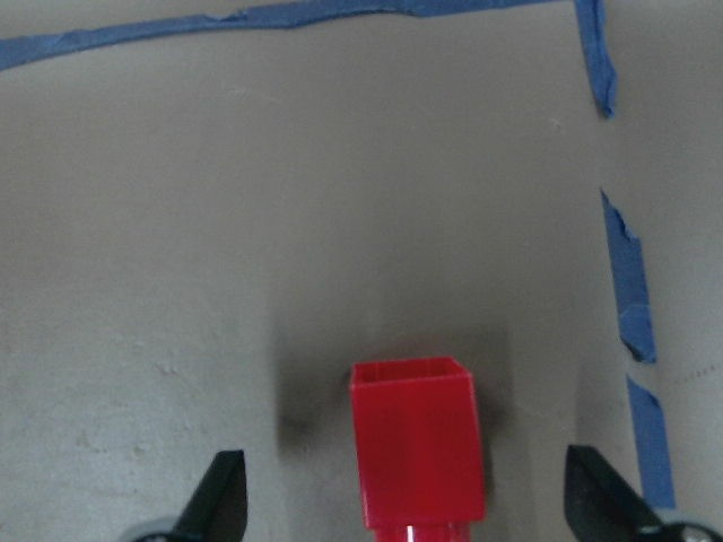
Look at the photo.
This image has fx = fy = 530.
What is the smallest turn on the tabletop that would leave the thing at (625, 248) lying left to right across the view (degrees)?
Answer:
82°
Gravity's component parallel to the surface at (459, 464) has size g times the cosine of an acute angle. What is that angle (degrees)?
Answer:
89°
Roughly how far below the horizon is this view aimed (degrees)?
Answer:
90°
